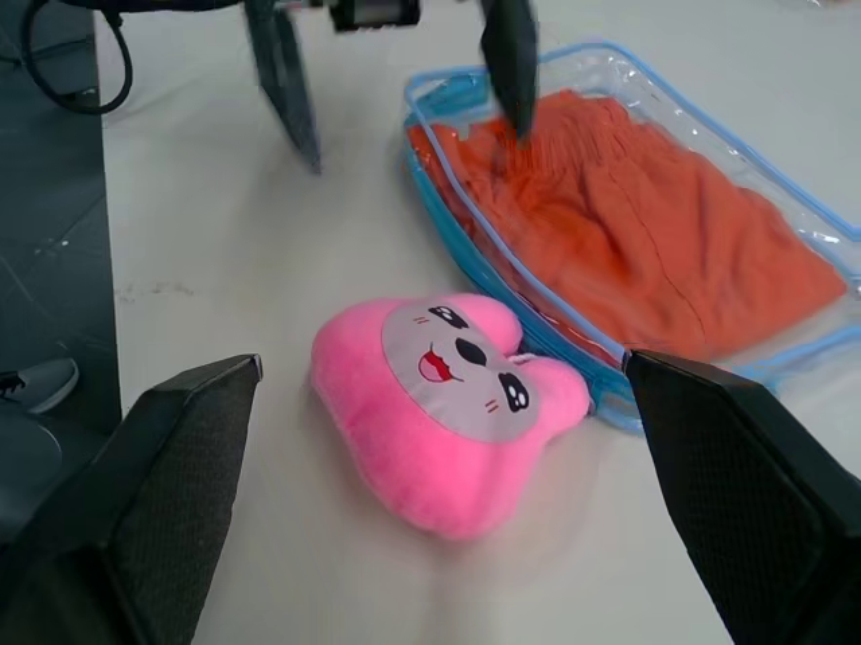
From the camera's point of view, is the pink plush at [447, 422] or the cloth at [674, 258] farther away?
cloth
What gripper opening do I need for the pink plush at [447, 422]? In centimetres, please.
8.5
